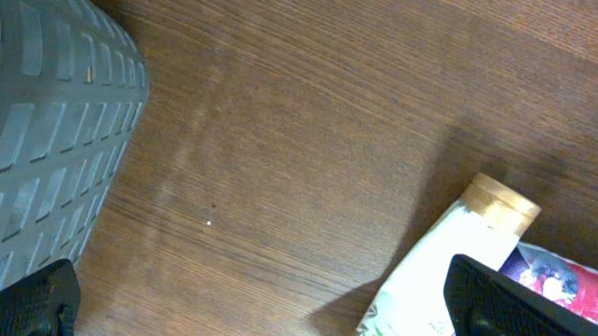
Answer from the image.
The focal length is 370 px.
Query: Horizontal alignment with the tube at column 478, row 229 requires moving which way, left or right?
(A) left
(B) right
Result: B
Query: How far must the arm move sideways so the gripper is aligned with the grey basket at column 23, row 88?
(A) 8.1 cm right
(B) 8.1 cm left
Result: B
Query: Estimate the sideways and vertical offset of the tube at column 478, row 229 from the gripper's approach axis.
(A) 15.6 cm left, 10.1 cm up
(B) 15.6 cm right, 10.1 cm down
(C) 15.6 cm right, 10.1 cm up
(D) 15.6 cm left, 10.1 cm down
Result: B
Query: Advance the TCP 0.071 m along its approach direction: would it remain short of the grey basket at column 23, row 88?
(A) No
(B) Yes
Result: A
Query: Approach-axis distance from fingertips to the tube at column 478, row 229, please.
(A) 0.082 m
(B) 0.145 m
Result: B
